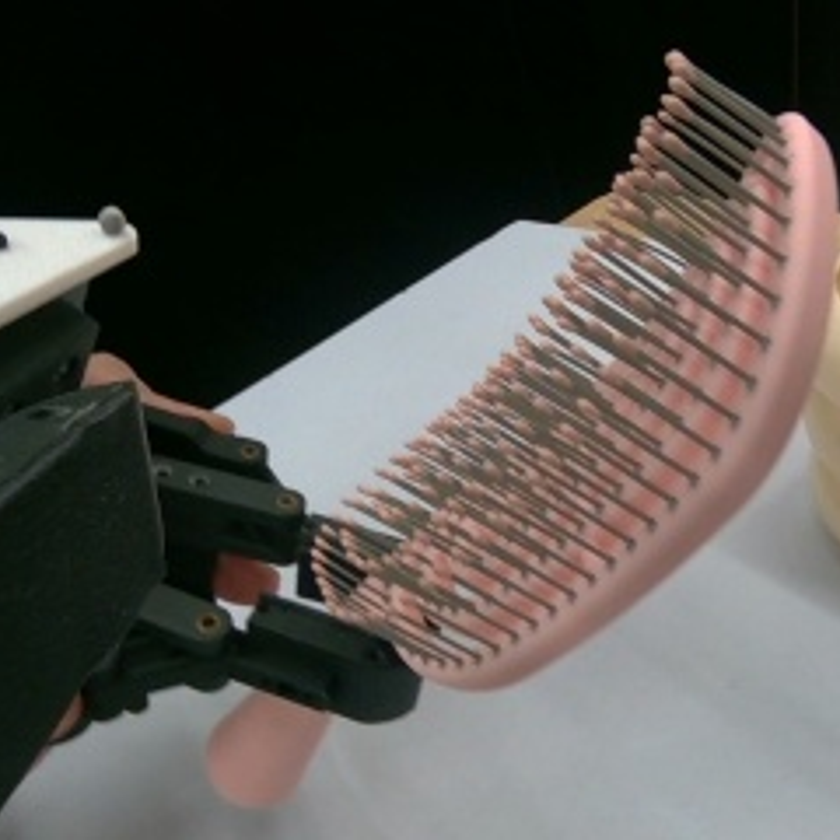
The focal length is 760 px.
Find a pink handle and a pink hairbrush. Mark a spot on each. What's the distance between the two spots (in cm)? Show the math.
Pink handle: at (264, 736), depth ≈ 21.3 cm
Pink hairbrush: at (663, 449), depth ≈ 10.8 cm
Difference in the image plane ≈ 12.1 cm
Depth difference = 21.3 - 10.8 = 10.5 cm
Straight-line distance = √(difference in the image plane² + depth difference²) = √(12.1² + 10.5²) = 16.0 cm
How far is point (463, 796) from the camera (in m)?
0.25
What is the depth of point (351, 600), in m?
0.16
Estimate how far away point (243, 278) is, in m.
1.15
